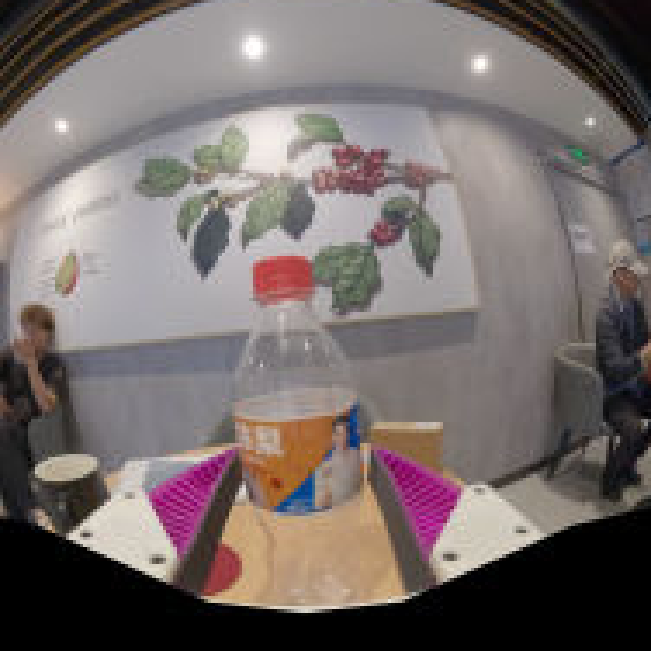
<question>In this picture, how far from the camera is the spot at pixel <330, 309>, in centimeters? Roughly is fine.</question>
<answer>136 cm.</answer>
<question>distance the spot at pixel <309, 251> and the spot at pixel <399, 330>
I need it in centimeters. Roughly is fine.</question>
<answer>55 cm.</answer>
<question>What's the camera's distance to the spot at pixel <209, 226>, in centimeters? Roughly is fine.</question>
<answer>134 cm.</answer>
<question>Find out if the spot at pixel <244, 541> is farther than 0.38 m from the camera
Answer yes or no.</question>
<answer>No.</answer>
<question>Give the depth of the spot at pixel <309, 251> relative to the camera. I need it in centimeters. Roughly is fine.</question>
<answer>136 cm.</answer>
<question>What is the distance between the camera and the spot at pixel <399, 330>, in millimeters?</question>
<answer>1392 mm.</answer>
